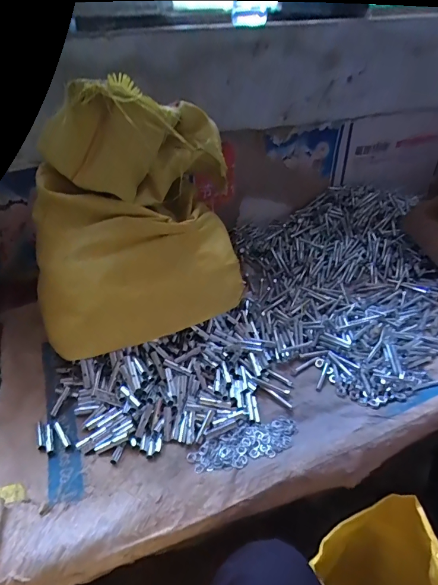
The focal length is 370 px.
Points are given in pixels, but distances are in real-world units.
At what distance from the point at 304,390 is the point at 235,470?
0.536ft

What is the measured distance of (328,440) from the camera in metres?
0.48

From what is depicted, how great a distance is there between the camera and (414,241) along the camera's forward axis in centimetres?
82.0

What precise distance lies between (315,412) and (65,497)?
0.33 m

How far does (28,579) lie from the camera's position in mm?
360

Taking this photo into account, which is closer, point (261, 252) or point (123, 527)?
point (123, 527)

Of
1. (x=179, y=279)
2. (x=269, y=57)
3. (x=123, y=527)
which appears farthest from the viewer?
(x=269, y=57)

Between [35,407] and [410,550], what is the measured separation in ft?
1.92

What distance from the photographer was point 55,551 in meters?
0.37

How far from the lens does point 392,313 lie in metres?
0.67

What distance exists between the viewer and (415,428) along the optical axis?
492 millimetres

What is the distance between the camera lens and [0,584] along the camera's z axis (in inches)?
14.07

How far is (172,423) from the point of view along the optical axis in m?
0.50

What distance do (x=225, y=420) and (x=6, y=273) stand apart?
1.740ft

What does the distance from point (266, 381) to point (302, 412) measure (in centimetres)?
6.7

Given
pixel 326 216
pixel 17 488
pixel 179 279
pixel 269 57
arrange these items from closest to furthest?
pixel 17 488
pixel 179 279
pixel 269 57
pixel 326 216

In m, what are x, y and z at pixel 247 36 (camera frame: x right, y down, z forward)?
(0.054, -0.482, 0.703)

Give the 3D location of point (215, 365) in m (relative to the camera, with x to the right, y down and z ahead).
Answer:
(-0.005, 0.110, 0.560)

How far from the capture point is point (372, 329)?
613 millimetres

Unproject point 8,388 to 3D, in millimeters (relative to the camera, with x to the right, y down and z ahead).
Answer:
(-318, 144, 561)

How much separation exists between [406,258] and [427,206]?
0.380 ft

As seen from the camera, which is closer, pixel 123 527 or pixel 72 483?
pixel 123 527
